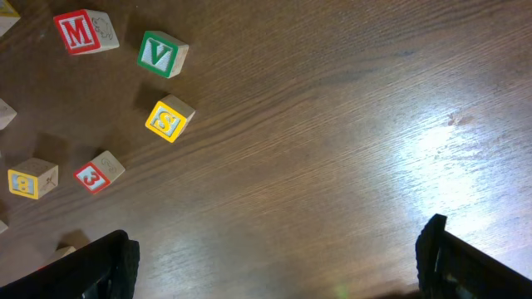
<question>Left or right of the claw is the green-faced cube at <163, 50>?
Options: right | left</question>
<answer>left</answer>
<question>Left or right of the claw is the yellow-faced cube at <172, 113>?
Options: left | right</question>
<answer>left</answer>
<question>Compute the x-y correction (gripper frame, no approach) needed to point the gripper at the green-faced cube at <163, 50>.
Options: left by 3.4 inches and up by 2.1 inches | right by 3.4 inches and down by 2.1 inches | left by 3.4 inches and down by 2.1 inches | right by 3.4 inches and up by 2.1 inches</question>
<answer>left by 3.4 inches and up by 2.1 inches</answer>
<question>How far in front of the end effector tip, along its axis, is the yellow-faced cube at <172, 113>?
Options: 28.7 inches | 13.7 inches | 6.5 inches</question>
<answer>6.5 inches</answer>
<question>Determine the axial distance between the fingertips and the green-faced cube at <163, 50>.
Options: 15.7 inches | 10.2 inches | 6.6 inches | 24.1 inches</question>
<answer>6.6 inches</answer>
